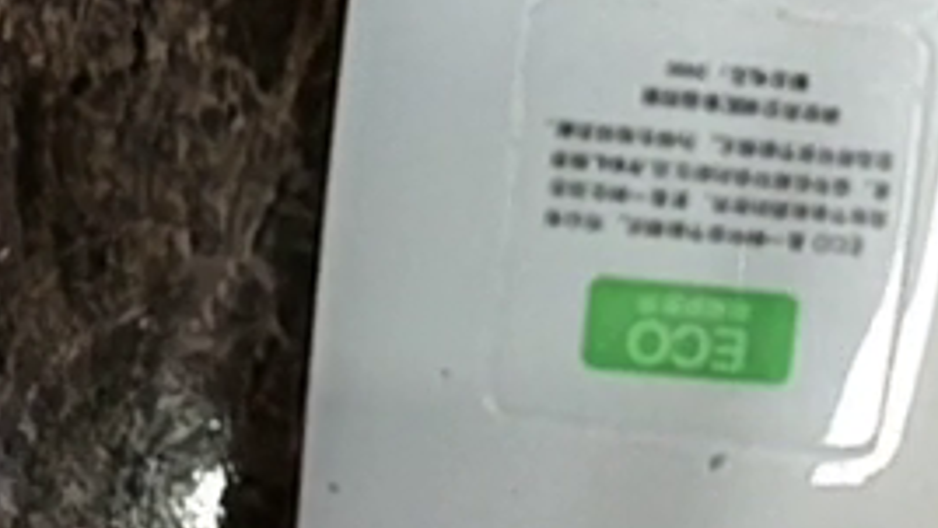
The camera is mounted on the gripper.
If an object at the centre and the green sticker at pixel x=708, y=333 were listed from left to right, would the green sticker at pixel x=708, y=333 be listed after or before the centre object? Answer: after
Suppose you trimmed away the right half of the picture. Would most of the green sticker at pixel x=708, y=333 remain? Answer: no
